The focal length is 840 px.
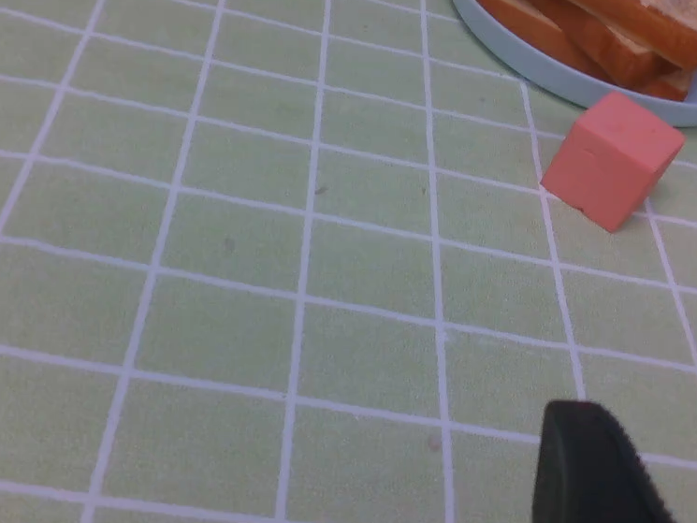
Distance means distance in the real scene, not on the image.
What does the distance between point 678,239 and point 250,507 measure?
21.3 centimetres

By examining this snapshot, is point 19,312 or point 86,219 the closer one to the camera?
point 19,312

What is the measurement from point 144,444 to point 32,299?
57mm

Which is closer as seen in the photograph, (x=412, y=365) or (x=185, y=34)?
(x=412, y=365)

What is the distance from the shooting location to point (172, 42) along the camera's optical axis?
0.35m

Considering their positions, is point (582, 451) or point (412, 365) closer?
point (582, 451)

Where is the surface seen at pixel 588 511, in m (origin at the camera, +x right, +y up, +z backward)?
(0.026, -0.027, -0.091)

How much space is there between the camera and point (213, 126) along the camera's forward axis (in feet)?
1.04

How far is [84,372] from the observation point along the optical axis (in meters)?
0.23

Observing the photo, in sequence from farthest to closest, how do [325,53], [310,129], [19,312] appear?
[325,53] > [310,129] > [19,312]

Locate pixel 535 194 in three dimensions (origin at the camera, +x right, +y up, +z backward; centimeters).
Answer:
(7.5, 2.7, -33.8)

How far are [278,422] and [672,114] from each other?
9.76 inches

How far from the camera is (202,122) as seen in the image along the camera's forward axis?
0.32 meters

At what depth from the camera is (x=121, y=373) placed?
23.7cm

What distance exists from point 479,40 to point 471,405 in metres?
0.21

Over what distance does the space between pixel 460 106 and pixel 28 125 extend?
6.96 inches

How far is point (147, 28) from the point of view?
0.35 metres

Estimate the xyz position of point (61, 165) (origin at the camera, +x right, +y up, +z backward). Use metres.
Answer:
(-0.097, 0.032, -0.285)

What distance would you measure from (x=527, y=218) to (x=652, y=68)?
0.11 metres

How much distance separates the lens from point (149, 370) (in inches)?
9.45

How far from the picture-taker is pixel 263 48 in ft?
1.18

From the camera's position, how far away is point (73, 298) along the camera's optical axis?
0.820 feet

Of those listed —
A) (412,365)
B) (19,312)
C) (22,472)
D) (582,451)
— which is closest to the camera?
(582,451)
